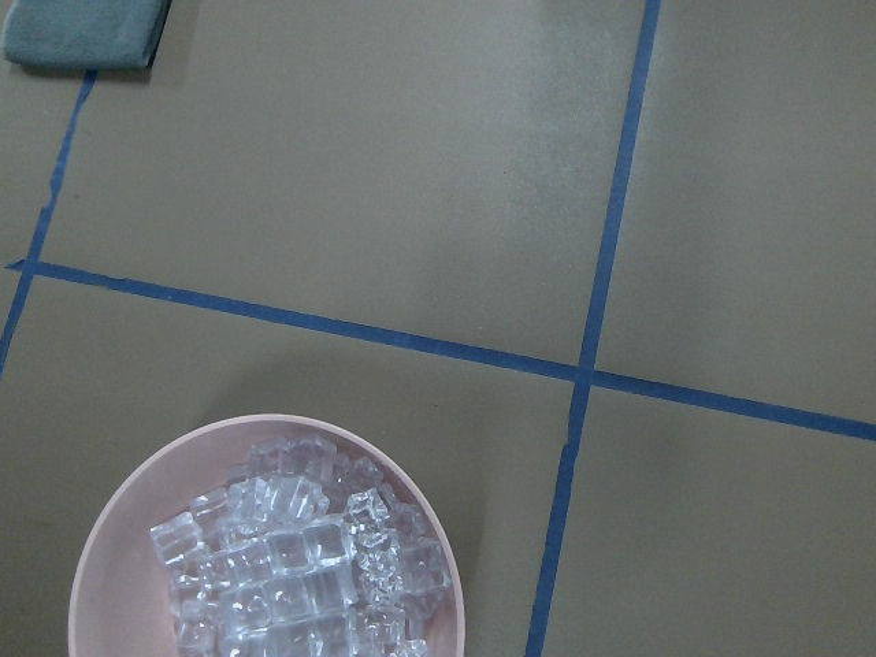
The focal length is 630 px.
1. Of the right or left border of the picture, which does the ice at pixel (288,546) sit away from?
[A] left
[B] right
B
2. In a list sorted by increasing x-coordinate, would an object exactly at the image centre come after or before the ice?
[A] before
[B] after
B
